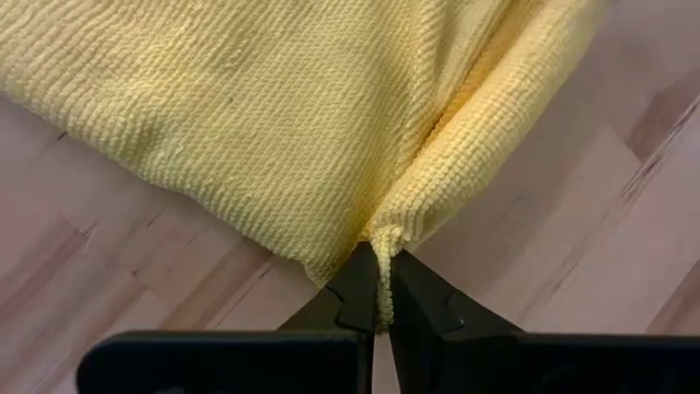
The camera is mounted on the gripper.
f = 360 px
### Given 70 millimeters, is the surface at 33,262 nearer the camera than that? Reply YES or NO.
NO

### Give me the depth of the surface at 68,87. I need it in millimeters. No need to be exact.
95 millimeters

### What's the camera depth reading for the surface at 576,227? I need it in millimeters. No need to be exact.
132 millimeters

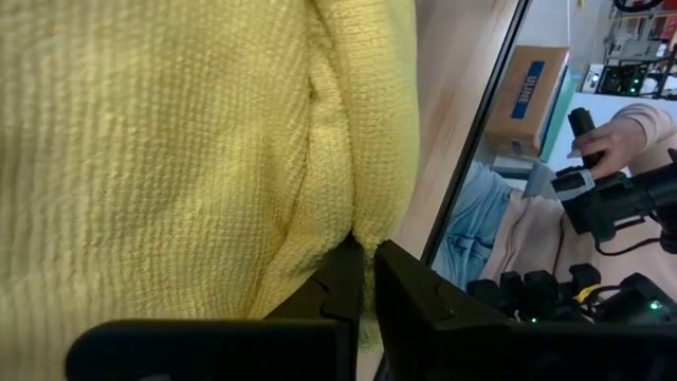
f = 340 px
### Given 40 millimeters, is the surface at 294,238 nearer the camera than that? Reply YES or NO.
NO

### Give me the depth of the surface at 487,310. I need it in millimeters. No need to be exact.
63 millimeters

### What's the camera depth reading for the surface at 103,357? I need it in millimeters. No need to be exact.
34 millimeters

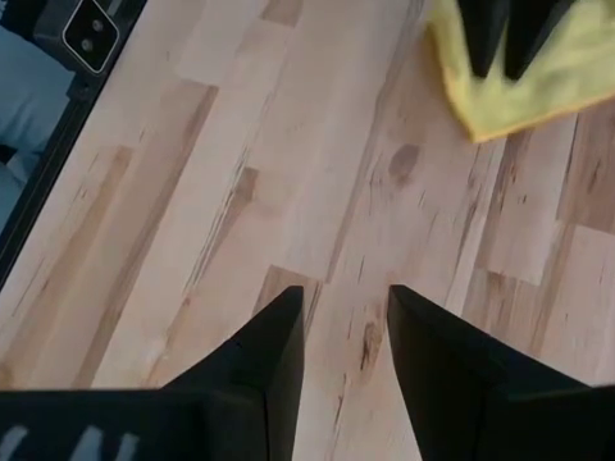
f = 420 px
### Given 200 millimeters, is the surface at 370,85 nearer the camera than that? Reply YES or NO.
NO

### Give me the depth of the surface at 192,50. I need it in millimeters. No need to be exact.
340 millimeters

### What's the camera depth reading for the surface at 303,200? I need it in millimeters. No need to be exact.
301 millimeters

